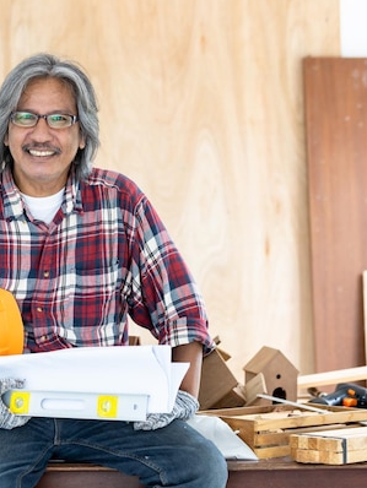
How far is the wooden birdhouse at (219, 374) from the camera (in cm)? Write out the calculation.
Edges: (215, 337), (222, 408)
Physical span ≈ 21.5 cm
Apparent span = √((222 - 215)² + (408 - 337)²) = 71 px
Focal length ≈ 1030 px
Distance = focal length · physical span / apparent span = 1030 · 21.5 / 71 = 311.9 cm
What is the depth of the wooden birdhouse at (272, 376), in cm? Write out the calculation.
Edges: (244, 373), (299, 373)
Physical span ≈ 17.5 cm
Apparent span = 299 - 244 = 55 px
Distance = focal length · physical span / apparent span = 1030 · 17.5 / 55 = 327.7 cm
